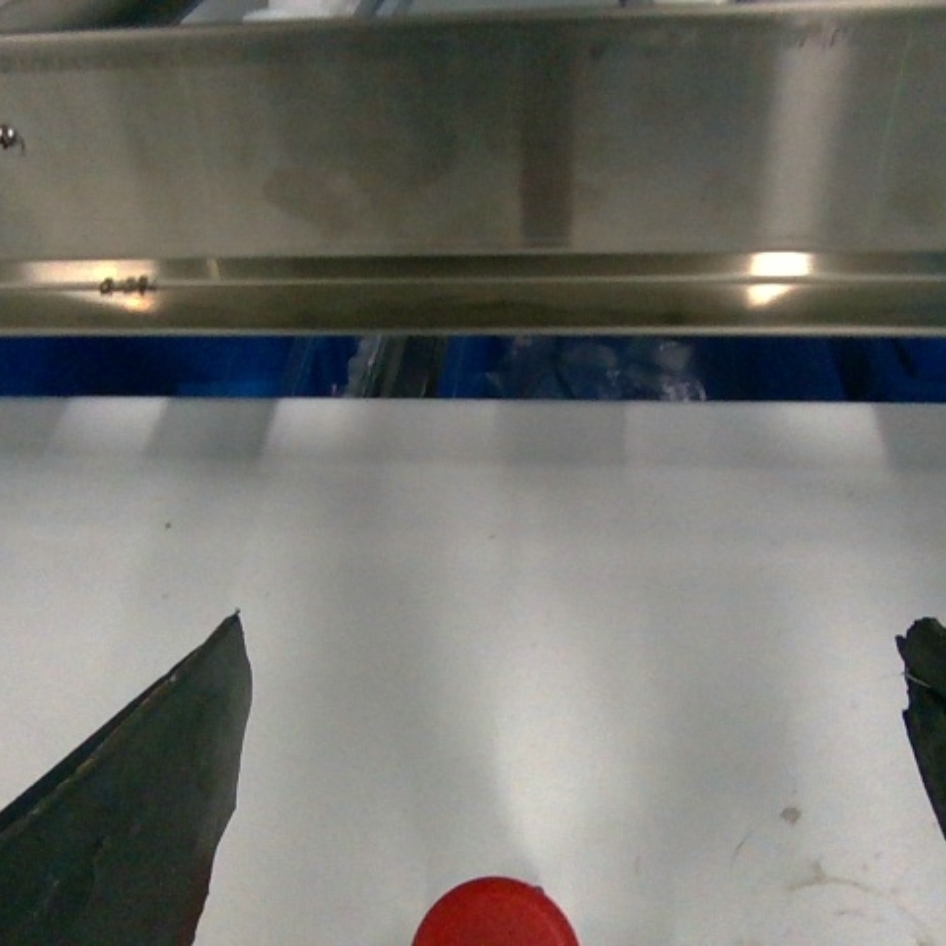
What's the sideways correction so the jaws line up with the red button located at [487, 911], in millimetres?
left 11
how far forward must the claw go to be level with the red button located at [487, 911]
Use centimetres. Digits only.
2.8
